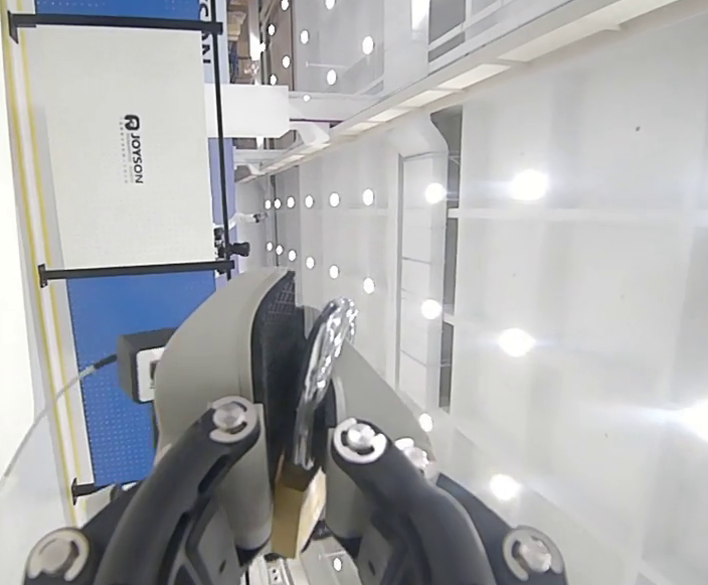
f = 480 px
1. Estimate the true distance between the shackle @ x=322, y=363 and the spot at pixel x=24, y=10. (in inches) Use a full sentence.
A string stretched from the shackle @ x=322, y=363 to the spot at pixel x=24, y=10 would measure 125.9 in.
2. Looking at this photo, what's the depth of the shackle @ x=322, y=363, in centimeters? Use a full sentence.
Along the camera's viewing axis, the shackle @ x=322, y=363 is 11.3 cm out.
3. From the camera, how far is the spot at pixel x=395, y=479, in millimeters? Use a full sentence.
Looking through the camera, the spot at pixel x=395, y=479 is about 83 mm away.
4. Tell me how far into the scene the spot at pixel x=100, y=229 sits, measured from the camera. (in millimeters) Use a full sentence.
The spot at pixel x=100, y=229 sits 2693 mm from the camera.
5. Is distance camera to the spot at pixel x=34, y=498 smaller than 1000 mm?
no
